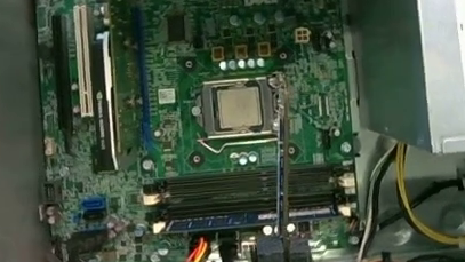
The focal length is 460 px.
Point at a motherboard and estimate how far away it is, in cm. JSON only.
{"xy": [161, 66], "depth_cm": 36.0}
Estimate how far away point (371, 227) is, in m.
0.35
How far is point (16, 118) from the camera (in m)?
0.32
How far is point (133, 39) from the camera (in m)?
0.33
